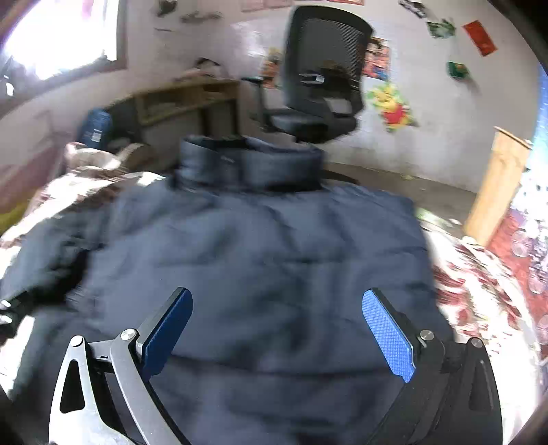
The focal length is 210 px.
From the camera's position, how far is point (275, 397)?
0.130 metres

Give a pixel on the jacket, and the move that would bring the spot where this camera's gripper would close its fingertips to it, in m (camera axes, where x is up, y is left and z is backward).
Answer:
[260, 260], offset (-0.002, 0.020, -0.132)

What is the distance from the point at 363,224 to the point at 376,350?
0.171m

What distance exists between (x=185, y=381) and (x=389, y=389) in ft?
0.622

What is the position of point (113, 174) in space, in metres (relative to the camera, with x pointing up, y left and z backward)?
(0.180, 0.527, -0.514)

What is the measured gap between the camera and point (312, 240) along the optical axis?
28.0 centimetres

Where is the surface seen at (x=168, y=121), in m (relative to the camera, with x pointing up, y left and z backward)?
(0.519, 0.512, -0.811)

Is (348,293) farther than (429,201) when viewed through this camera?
No

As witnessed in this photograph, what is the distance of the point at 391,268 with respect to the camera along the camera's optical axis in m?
0.222

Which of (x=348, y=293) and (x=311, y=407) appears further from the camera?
(x=348, y=293)

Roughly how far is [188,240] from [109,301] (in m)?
0.154

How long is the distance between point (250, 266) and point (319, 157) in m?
0.250

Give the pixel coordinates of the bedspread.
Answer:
(480, 291)

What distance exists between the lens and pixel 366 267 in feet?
0.763

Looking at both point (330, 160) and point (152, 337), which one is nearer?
point (152, 337)

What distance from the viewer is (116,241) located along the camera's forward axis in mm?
286

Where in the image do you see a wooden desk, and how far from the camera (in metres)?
(185, 99), 0.907 metres

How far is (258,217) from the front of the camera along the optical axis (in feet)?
1.073

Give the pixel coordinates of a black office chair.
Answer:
(325, 79)

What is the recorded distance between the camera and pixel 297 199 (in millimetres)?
354

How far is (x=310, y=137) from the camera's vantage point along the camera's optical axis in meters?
0.870
